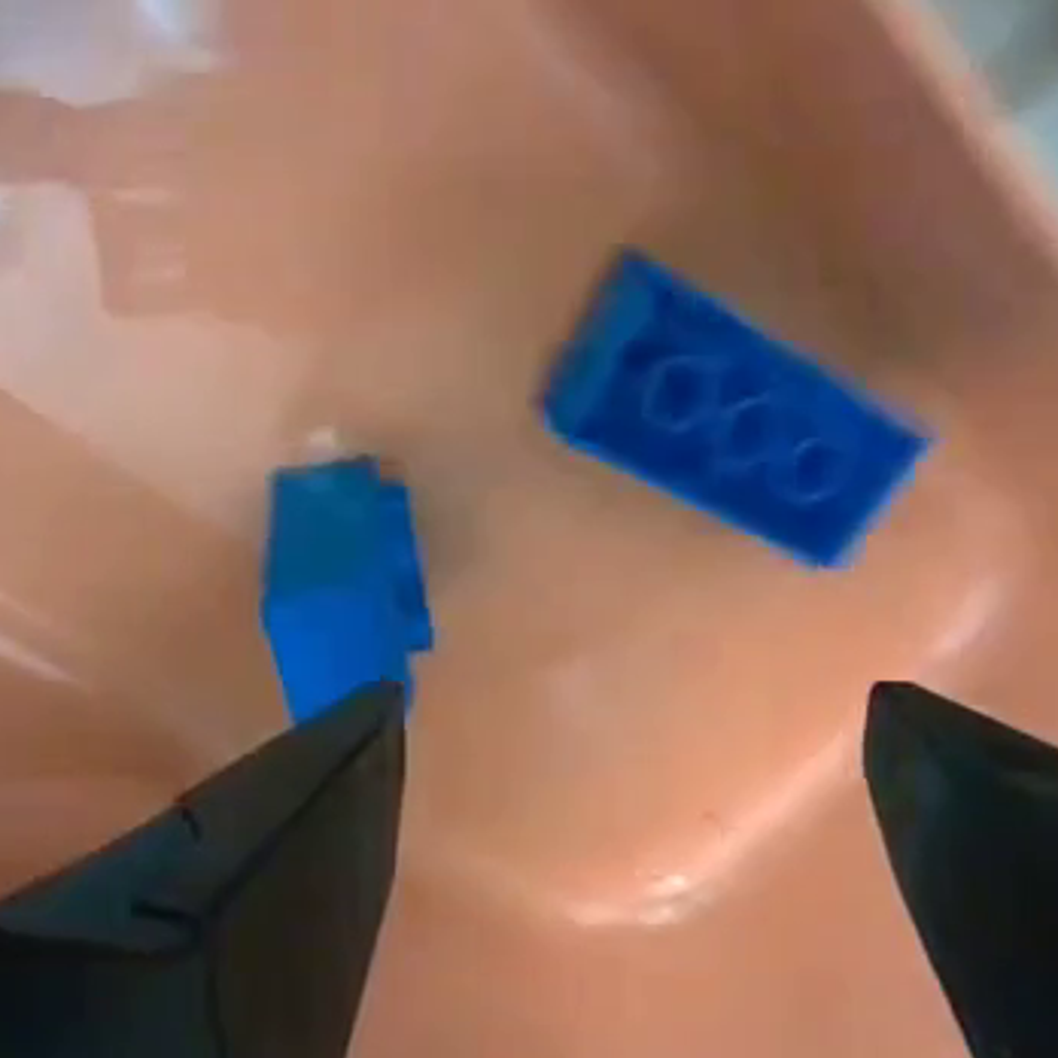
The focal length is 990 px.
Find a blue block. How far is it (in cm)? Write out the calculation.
Pixel: (691, 399)
Endpoints: (577, 332), (876, 514)
Size in pixels = √((876 - 577)² + (514 - 332)²) = 350 px
Actual size ≈ 6.5 cm
Depth = focal length × actual size / size in pixels = 990 × 6.5 / 350 = 18.4 cm
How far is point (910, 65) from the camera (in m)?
0.098
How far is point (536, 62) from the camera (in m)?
0.158
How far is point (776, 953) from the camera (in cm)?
22.5
